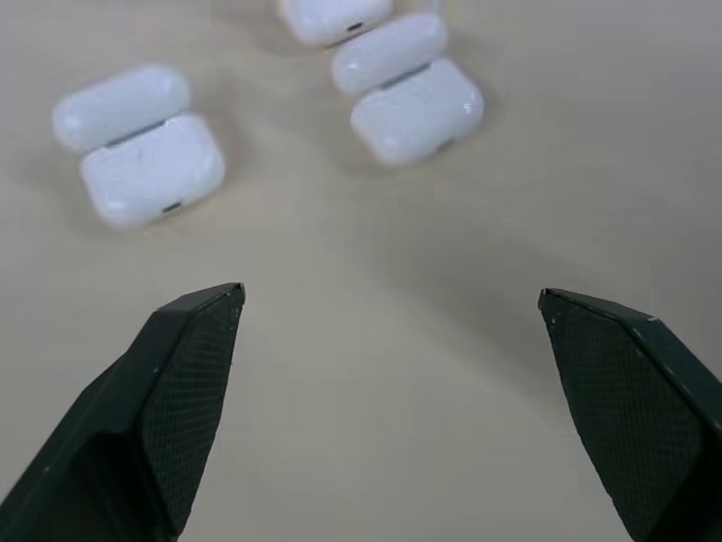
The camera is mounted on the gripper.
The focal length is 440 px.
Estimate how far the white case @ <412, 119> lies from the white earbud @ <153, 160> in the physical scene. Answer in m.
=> 0.104
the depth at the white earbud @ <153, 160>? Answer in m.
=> 0.175
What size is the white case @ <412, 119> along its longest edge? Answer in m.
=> 0.052
